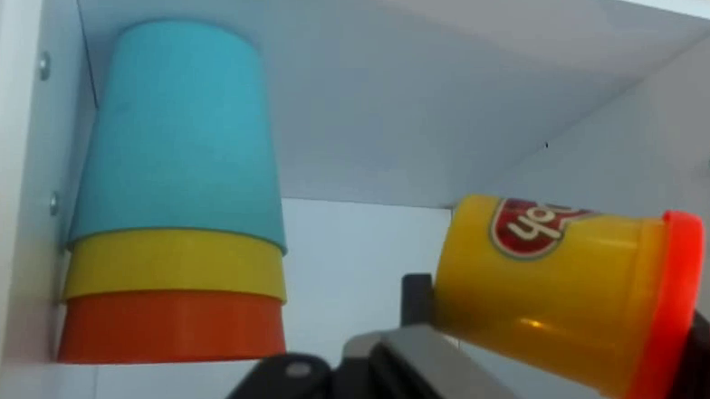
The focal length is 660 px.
depth at point 117,172	0.228 meters
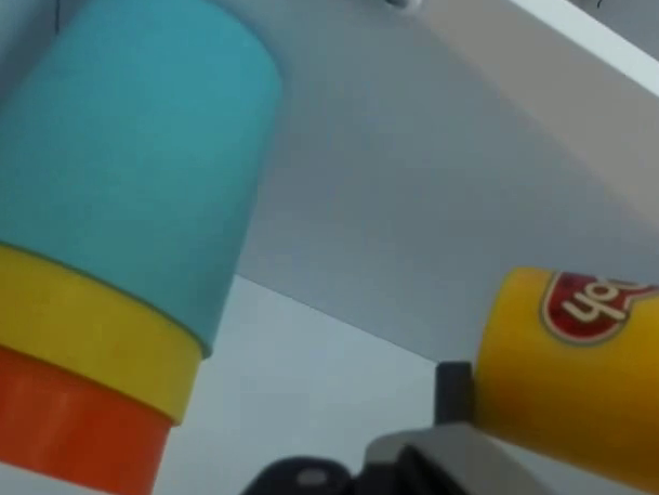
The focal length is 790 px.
depth at point 235,237	0.215 meters
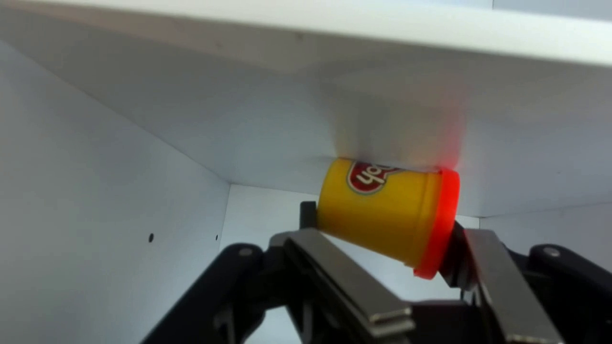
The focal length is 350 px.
depth at the yellow container at 373,209	0.145 meters
